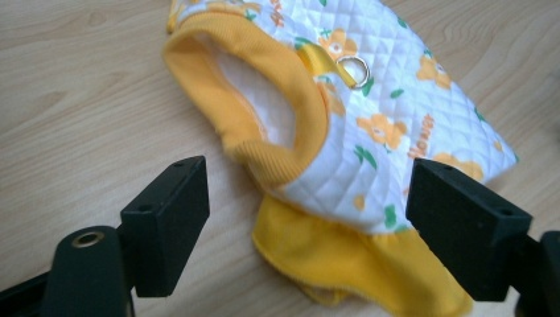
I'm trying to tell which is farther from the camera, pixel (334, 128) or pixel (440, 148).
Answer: Pixel (440, 148).
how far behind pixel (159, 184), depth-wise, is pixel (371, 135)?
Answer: Around 82 millimeters.
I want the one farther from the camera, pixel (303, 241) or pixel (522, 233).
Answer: Pixel (303, 241).
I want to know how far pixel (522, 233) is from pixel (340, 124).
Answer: Around 78 millimeters.
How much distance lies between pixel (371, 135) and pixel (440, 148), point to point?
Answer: Around 37 millimeters.
